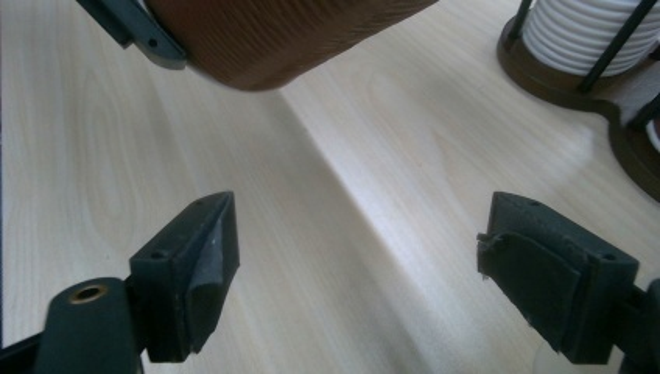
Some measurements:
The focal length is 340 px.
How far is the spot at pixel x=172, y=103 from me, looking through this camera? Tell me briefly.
Estimated at 9.8 inches.

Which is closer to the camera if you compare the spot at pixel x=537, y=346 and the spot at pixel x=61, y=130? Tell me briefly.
The closer one is the spot at pixel x=537, y=346.

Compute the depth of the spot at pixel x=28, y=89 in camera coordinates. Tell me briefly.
It's 10.4 inches away.

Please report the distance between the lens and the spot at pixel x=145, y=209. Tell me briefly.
7.9 inches.

